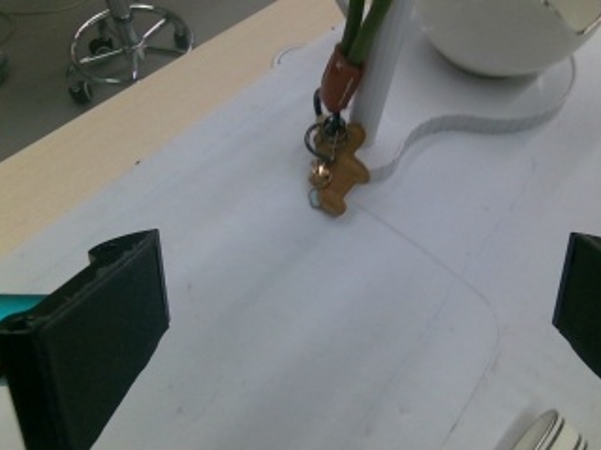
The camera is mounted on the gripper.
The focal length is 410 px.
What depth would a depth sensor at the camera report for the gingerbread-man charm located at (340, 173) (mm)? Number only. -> 249
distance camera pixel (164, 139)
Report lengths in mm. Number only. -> 307
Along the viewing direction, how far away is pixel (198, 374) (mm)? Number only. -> 207
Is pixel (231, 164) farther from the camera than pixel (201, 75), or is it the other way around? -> pixel (201, 75)
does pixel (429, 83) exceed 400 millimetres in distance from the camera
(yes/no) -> no
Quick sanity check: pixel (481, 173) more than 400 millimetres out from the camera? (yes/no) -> no
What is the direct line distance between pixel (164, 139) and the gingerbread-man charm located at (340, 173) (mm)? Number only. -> 142
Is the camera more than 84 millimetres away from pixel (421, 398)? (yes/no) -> yes
